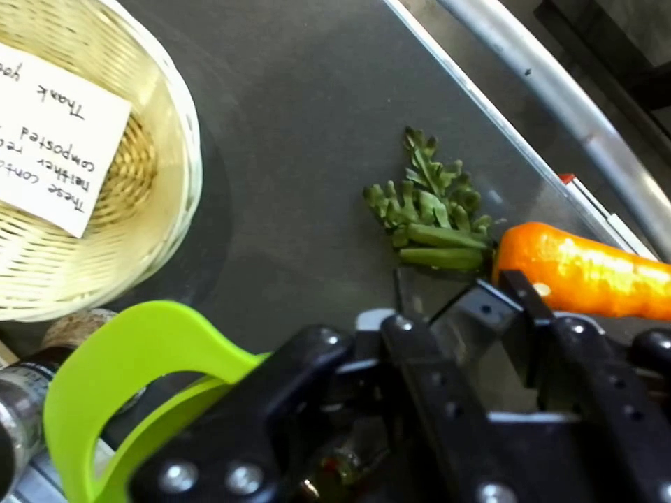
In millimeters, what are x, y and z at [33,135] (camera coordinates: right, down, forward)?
(-160, -61, 283)

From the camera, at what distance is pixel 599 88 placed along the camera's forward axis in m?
1.073

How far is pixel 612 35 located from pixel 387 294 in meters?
0.999

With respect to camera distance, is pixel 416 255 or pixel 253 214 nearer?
pixel 416 255

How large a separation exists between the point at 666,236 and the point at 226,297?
29.6 cm

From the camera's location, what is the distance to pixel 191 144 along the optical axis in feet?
0.765

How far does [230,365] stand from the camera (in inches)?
7.32

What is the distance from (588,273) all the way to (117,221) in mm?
245

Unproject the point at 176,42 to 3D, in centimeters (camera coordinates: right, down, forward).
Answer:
(-8.4, -11.2, 28.0)

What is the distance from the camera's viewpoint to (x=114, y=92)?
276 mm

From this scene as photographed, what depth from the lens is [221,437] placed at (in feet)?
0.292

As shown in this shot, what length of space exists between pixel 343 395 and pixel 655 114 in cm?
114.5

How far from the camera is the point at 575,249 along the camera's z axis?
229 millimetres

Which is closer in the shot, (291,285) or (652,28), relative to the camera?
(291,285)

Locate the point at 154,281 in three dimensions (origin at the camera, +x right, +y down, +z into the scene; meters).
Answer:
(-0.102, 0.017, 0.298)

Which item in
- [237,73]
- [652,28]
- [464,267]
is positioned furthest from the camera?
[652,28]

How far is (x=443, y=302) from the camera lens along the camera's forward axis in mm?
276

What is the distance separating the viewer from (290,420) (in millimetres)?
98

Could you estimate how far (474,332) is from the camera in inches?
5.99

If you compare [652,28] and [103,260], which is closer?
[103,260]

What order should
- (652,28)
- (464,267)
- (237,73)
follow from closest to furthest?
(464,267) → (237,73) → (652,28)

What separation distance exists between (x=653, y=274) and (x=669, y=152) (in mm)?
1036

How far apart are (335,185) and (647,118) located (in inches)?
39.83
